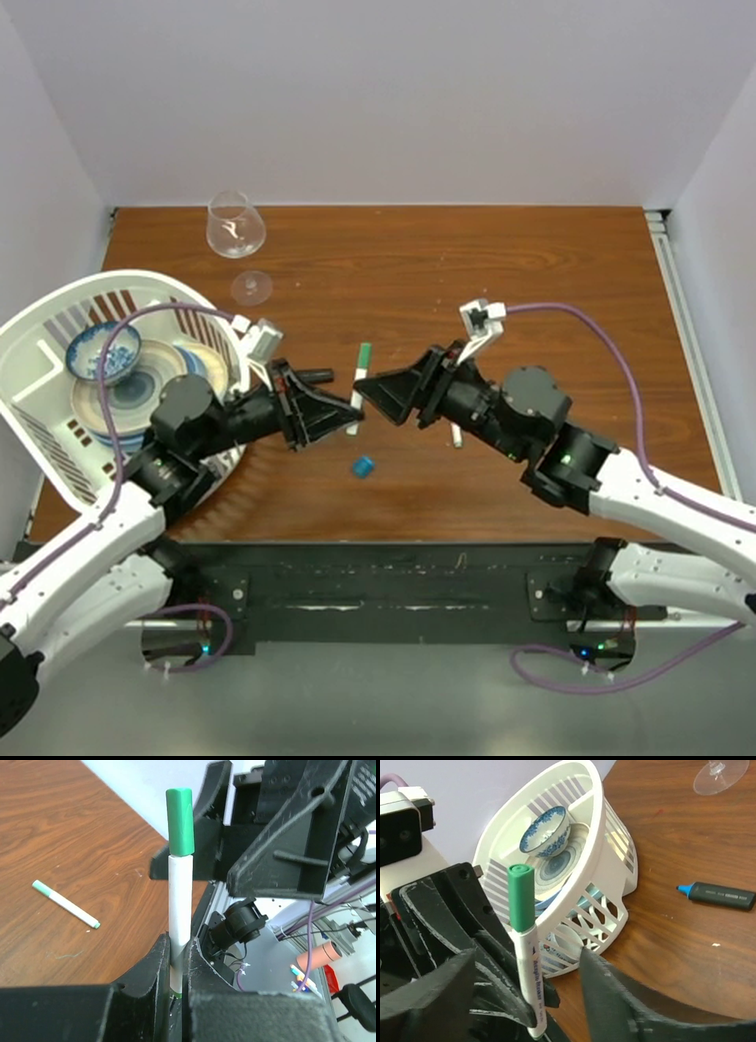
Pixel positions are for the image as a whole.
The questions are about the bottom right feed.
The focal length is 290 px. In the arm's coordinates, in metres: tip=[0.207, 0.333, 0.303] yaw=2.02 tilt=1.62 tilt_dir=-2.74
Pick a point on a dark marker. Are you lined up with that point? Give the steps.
Dark marker: at (717, 894)
Going straight down, the gripper lands at: (526, 954)
Offset right in the picture ≈ 0.079 m
Offset up in the picture ≈ 0.186 m
Picture right, in the arm's axes = (cos(yaw), sin(yaw)) = (cos(2.02), sin(2.02)) = (-0.434, 0.901)
Picture up, in the arm's axes = (-sin(yaw), cos(yaw)) = (-0.901, -0.434)
Move = offset right × picture right + offset up × picture up = 0.079 × (-0.434, 0.901) + 0.186 × (-0.901, -0.434) = (-0.202, -0.010) m
Goal = tip + move = (0.207, 0.333) + (-0.202, -0.010) = (0.005, 0.323) m
Distance to move = √((-0.202)² + (-0.010)²) = 0.202 m
Lined up (within 0.02 m)? 0.202 ≥ 0.02, so no
